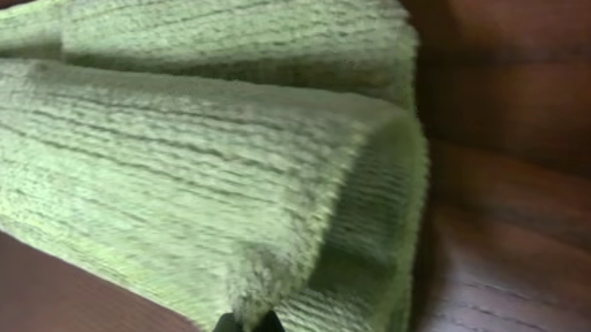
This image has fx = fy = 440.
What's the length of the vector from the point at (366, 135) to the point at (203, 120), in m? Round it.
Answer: Around 0.04 m, point to point.
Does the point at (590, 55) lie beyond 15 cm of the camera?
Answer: No.
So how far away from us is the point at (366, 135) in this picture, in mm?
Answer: I'd estimate 92 mm.
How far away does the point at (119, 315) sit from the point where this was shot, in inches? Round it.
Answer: Its depth is about 8 in.
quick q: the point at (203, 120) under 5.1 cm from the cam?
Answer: No.
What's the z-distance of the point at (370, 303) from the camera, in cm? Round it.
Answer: 11 cm or so.
